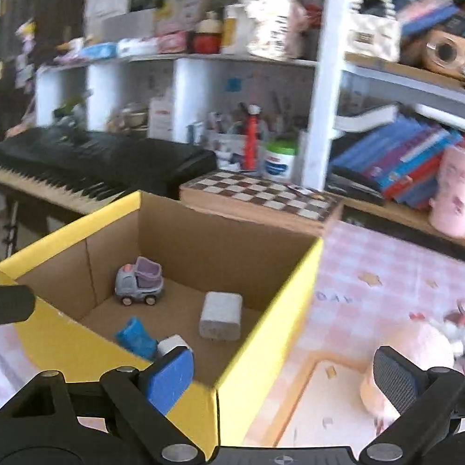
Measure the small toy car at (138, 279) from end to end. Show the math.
True size ≈ 5.1 cm
Edge pixels: (138, 257), (139, 301)
Apparent size = √((139 - 138)² + (301 - 257)²) = 44 px
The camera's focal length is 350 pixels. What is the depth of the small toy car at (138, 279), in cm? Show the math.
Distance = focal length · true size / apparent size = 350 · 5.1 / 44 = 40.6 cm
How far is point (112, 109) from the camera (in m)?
1.013
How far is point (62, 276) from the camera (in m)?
0.311
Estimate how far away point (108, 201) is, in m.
0.611
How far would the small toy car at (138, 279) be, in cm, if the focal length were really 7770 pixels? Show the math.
Distance = focal length · true size / apparent size = 7770 · 5.1 / 44 = 900.6 cm
